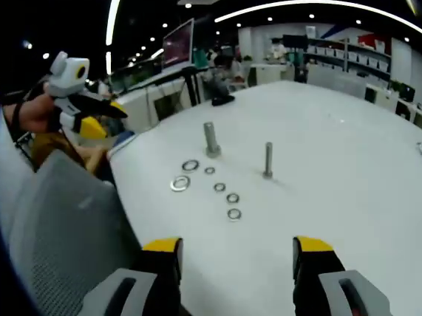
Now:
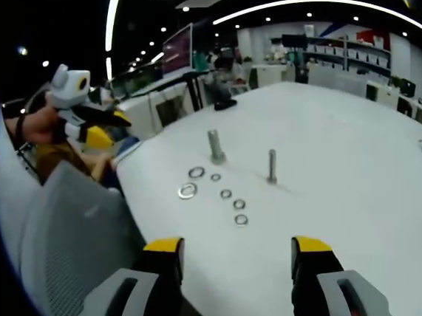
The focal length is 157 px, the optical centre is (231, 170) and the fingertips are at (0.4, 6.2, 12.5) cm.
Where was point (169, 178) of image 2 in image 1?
[162, 171]
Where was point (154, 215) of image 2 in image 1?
[146, 208]
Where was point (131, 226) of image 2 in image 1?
[123, 219]
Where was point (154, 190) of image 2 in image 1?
[146, 183]
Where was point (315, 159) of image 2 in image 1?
[313, 155]
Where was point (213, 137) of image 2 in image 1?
[209, 130]
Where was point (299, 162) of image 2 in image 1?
[296, 157]
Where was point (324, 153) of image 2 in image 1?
[322, 150]
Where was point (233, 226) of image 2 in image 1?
[226, 220]
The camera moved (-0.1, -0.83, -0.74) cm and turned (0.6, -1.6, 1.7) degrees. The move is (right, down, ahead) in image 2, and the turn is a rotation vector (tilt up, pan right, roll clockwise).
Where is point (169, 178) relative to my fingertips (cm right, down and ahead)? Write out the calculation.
Match in image 1: (162, 171)
Lens distortion: small
Corrected for the turn = (162, 171) rotated by (-0.6, 1.6, -1.7) degrees = (167, 175)
Parallax in y = 175 - 178 = -3 px, too small to triangulate
Estimated depth: about 30.5 cm
Right of the camera: about -12.7 cm
Down from the camera: about 1.6 cm
From the fingertips = (right, down, depth) - fingertips = (-12.7, 1.6, 30.5) - (0.4, 6.2, 12.5) = (-13.1, -4.6, 18.0) cm
If I closed now, would that point be between the fingertips? no
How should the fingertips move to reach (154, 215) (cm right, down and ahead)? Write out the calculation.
Match in image 1: (146, 208)
Lens distortion: too large to triangulate
Estimated depth: about 23.6 cm
Right of the camera: about -13.1 cm
Down from the camera: about 7.6 cm
From the fingertips = (right, down, depth) - fingertips = (-13.1, 7.6, 23.6) - (0.4, 6.2, 12.5) = (-13.5, 1.4, 11.1) cm
If I closed now, would that point be between the fingertips? no
